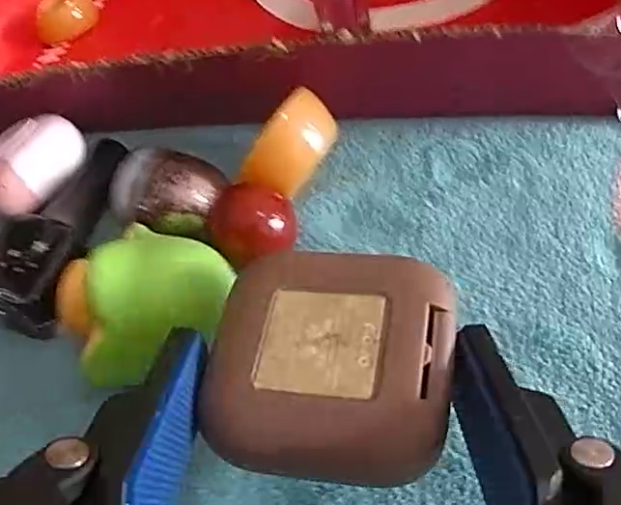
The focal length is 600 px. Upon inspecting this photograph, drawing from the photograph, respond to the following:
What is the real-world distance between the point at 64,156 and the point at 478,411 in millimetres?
163

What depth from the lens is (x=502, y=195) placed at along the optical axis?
0.18 meters

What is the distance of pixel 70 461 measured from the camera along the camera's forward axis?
0.255 ft

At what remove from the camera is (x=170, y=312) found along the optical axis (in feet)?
0.45

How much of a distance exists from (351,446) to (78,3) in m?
0.29

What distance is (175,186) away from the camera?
6.73 inches

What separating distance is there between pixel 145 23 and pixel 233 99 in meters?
0.12

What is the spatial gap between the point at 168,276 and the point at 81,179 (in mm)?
80

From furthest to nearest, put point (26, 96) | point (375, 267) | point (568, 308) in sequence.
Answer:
point (26, 96) > point (568, 308) > point (375, 267)

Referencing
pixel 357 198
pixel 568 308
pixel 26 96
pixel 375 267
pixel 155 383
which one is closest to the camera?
pixel 155 383

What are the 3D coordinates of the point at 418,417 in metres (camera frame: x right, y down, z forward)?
(0.019, 0.030, 0.102)

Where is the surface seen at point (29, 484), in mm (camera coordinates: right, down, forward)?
(-39, 33, 72)

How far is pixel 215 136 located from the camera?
218mm

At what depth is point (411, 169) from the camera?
19.0 centimetres

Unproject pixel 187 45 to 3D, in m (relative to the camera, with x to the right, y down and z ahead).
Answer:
(-0.057, -0.095, 0.258)

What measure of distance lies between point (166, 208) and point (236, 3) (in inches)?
6.16

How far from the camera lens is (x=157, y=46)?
0.867ft

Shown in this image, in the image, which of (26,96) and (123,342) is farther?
(26,96)

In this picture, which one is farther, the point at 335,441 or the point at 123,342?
the point at 123,342

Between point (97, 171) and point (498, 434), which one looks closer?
point (498, 434)

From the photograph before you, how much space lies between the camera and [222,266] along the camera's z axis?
0.15m

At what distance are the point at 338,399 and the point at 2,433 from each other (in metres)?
0.11

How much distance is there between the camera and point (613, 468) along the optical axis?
73 millimetres
